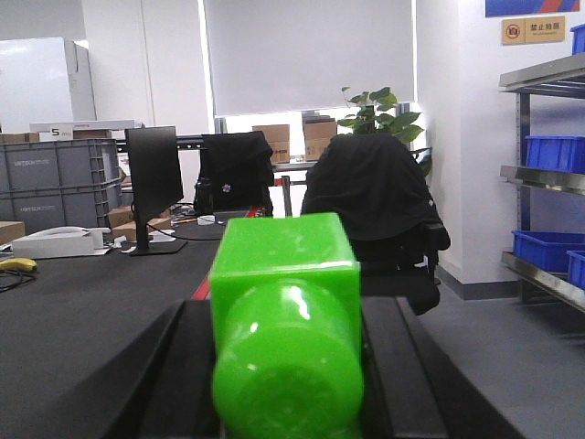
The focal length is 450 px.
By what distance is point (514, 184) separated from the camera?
8.928ft

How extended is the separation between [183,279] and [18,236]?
3.219 feet

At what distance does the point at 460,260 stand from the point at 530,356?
784mm

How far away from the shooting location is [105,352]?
2.813ft

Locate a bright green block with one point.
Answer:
[285,312]

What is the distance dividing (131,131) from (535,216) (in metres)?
2.42

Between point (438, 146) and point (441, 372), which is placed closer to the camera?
point (441, 372)

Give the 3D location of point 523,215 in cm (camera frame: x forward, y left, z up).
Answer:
(268.7, -139.6, -9.5)

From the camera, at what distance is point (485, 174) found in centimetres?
273.8

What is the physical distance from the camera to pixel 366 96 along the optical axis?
332.9 cm

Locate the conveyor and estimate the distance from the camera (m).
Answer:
(83, 312), 1.097 m

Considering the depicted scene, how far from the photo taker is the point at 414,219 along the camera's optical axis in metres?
2.13

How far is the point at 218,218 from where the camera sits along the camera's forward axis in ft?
7.31

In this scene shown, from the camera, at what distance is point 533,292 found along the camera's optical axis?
2759mm

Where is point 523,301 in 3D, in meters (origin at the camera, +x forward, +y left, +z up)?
(2.745, -1.424, -0.605)

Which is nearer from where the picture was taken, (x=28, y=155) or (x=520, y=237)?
(x=28, y=155)

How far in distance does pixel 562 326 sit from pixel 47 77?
3.36 meters

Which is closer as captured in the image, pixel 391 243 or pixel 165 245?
pixel 165 245

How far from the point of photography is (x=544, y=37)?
2.63 metres
